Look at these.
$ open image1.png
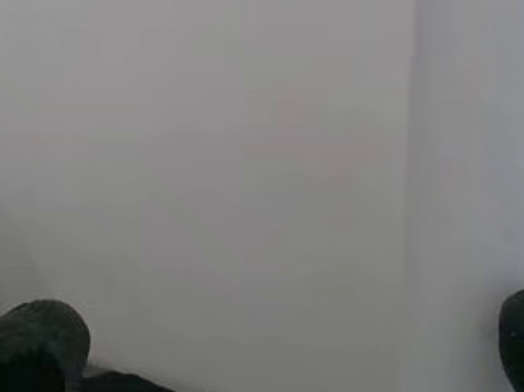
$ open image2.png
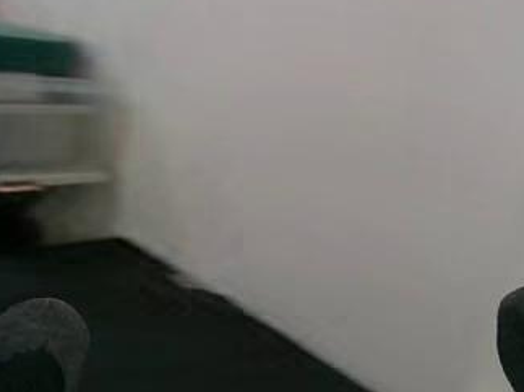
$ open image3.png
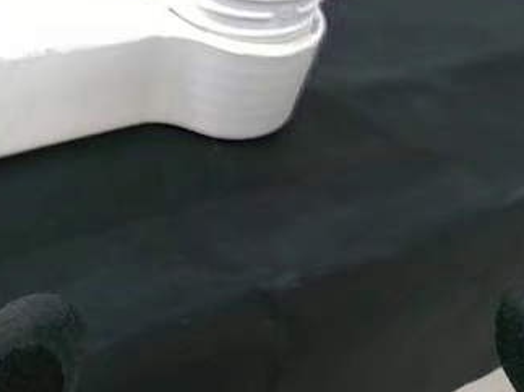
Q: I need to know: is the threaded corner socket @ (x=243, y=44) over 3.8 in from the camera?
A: Yes.
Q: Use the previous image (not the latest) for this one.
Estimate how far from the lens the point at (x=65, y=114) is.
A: ~37.0 in.
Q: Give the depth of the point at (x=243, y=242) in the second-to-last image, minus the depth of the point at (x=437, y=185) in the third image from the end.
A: 28.8 in.
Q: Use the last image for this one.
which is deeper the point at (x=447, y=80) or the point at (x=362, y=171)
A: The point at (x=447, y=80).
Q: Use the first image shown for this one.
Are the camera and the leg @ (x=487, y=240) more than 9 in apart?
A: No.
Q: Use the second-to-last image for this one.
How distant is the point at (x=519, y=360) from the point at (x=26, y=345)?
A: ~2.7 in.
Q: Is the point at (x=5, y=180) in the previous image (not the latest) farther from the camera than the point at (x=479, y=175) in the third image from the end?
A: Yes.
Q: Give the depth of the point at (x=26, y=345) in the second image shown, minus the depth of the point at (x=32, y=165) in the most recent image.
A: -4.4 in.
